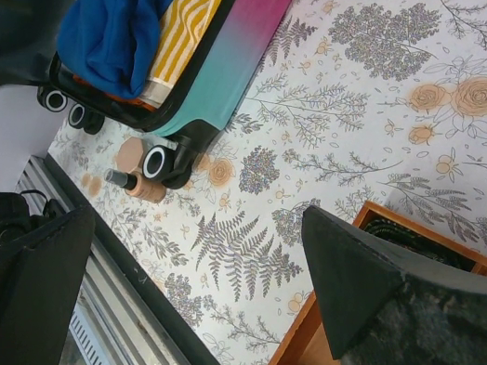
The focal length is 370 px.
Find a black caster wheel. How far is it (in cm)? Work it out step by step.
Pixel: (51, 99)
Edge pixels: (38, 95), (66, 104)
Size in pixels = sqrt((66 - 38)**2 + (104 - 95)**2) = 29 px
True size ~ 6.2 cm
Depth = focal length * true size / size in pixels = 370 * 6.2 / 29 = 79.1 cm
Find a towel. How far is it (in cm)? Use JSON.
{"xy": [109, 34], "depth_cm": 47.1}
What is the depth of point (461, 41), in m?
0.35
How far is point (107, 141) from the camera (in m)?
0.70
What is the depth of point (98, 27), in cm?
52.5
